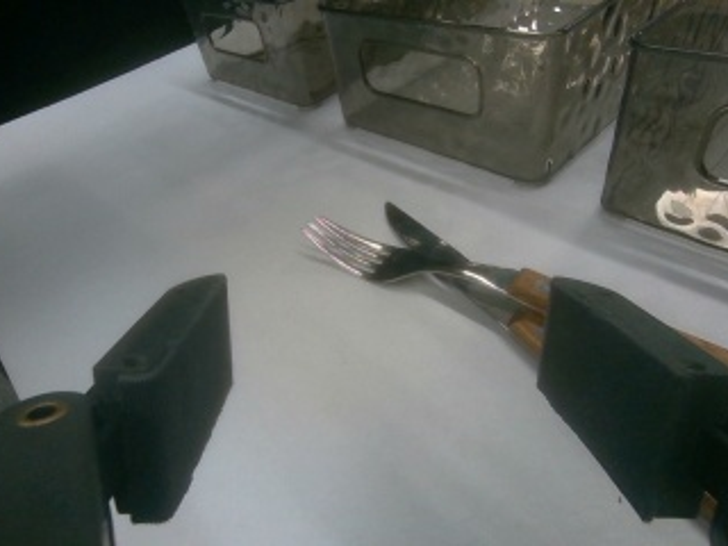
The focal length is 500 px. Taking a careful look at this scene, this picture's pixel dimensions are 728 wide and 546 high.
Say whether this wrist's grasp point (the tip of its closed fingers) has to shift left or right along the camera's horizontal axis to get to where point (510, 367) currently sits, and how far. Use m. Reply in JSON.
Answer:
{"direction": "right", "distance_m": 0.050}

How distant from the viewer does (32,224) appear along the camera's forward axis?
0.31m

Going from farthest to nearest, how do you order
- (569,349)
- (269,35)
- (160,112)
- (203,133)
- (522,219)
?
(160,112)
(203,133)
(269,35)
(522,219)
(569,349)

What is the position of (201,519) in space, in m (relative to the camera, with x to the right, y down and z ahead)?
(-0.053, 0.081, 0.158)

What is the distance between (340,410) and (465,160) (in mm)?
162

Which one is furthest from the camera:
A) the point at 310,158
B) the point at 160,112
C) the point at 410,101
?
the point at 160,112

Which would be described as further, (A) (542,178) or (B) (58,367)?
(A) (542,178)

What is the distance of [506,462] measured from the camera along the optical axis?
0.16 metres

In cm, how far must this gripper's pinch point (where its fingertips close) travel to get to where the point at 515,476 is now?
8.4

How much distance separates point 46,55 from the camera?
0.87m

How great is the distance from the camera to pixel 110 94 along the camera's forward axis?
46.0cm

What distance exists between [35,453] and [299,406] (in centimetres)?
13.4

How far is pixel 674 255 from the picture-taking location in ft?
0.69

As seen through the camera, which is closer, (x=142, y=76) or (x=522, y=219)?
(x=522, y=219)

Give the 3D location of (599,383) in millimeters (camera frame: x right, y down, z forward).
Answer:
(39, 18, 84)

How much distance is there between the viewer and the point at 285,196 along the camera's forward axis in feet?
0.94

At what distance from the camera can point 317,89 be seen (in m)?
0.36

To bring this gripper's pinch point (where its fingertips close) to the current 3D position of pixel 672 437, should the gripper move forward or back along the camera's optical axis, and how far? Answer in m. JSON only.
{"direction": "back", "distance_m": 0.043}

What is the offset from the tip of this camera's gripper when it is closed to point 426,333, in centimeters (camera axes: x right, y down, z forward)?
(2.2, 1.8, 8.9)

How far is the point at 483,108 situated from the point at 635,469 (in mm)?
206

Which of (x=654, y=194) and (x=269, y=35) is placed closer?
(x=654, y=194)

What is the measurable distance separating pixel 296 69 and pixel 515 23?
20.2 cm

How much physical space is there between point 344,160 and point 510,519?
0.22 meters

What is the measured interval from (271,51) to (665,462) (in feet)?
1.17

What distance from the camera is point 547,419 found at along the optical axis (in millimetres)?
168

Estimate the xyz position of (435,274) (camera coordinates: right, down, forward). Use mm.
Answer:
(31, 0, 217)

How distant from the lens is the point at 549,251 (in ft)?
0.74
